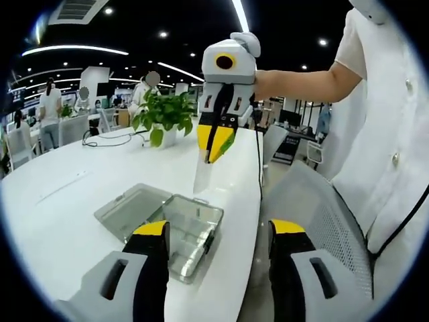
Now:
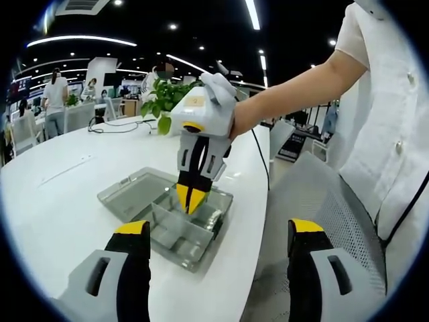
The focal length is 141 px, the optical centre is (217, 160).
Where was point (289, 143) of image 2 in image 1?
[283, 146]
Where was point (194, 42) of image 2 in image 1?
[185, 49]
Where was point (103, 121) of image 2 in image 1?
[98, 132]
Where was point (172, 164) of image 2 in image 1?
[164, 179]
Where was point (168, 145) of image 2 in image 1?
[161, 158]
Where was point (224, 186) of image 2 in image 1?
[215, 199]
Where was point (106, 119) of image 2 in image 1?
[100, 129]
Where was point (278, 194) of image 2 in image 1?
[270, 205]
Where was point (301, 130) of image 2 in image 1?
[295, 132]
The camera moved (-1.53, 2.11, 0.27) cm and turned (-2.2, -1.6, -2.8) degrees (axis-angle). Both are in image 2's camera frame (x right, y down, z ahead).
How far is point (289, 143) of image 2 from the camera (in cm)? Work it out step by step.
In image 1: (283, 146)
Lens distortion: too large to triangulate
Depth by eye ≈ 278.4 cm
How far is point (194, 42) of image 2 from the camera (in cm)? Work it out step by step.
In image 1: (185, 49)
Lens distortion: too large to triangulate
Depth by eye ≈ 319.9 cm
